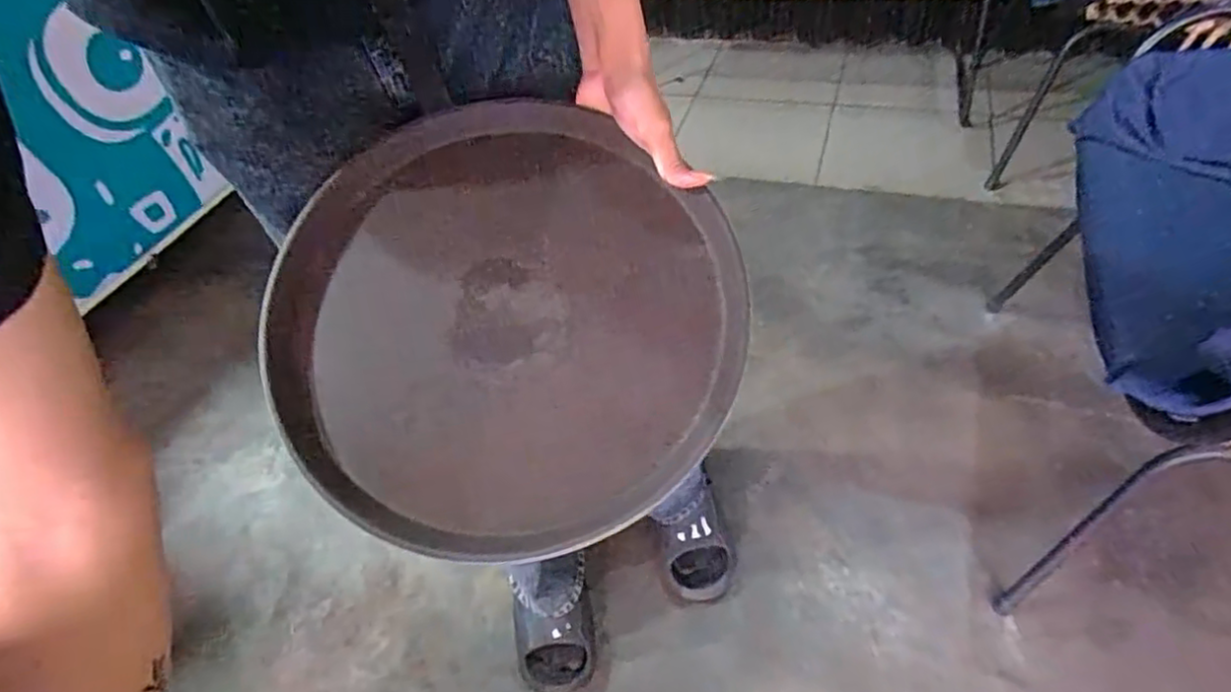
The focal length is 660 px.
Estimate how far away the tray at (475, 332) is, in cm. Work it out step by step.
Opposite edges: (257, 332), (748, 332)
True size ~ 35.2 cm
Size in pixels = 748 - 257 = 491 px
Depth = focal length * true size / size in pixels = 660 * 35.2 / 491 = 47.3 cm
